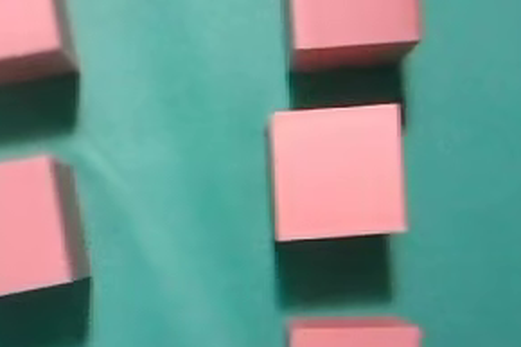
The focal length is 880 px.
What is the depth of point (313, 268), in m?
0.23
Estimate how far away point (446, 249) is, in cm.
23.4
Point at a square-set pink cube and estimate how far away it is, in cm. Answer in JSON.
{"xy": [4, 220], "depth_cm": 20.2}
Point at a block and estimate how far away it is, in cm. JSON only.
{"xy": [336, 157], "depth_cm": 20.4}
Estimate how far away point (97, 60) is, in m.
0.23
